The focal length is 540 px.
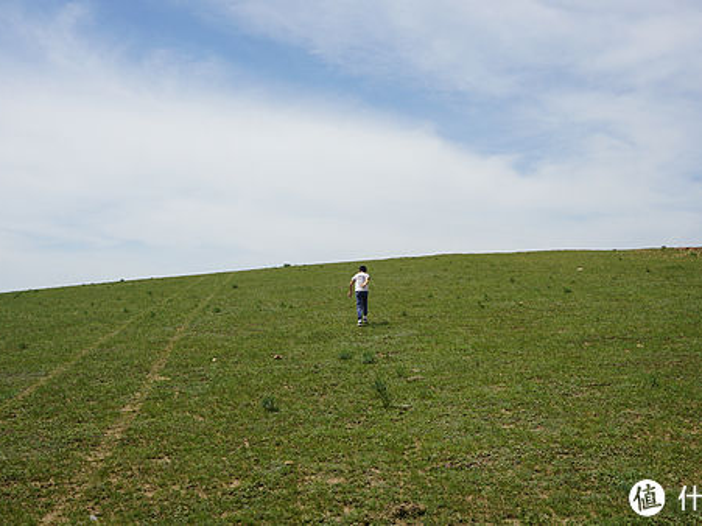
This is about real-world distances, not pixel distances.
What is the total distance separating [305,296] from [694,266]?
29729 millimetres

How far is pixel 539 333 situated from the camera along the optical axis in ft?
74.4

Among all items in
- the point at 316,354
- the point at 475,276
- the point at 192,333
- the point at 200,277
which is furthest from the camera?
the point at 200,277

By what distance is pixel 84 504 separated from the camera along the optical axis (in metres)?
10.1

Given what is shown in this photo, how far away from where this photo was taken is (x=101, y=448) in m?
12.6

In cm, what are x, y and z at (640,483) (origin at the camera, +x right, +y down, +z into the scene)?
(539, 410, 996)

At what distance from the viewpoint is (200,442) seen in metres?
12.8

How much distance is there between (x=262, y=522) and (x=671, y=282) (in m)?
33.9

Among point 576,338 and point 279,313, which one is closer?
point 576,338

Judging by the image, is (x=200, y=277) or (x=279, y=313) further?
(x=200, y=277)

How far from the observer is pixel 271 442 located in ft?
41.5

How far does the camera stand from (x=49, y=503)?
10.2 meters

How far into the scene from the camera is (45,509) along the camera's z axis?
9947mm

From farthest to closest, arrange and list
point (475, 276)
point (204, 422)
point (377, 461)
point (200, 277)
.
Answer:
point (200, 277)
point (475, 276)
point (204, 422)
point (377, 461)

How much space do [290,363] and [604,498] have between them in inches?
485

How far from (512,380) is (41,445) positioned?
42.2 ft

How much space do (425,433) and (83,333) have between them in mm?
21474

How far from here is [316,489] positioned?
10326mm

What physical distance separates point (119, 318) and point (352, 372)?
65.0 ft

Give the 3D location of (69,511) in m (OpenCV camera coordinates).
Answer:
(-5.13, 4.52, 9.85)

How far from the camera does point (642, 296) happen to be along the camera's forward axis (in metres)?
30.2

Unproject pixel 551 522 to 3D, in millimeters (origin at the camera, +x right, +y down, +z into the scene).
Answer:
(3354, 4331, 8949)

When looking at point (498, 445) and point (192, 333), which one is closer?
point (498, 445)
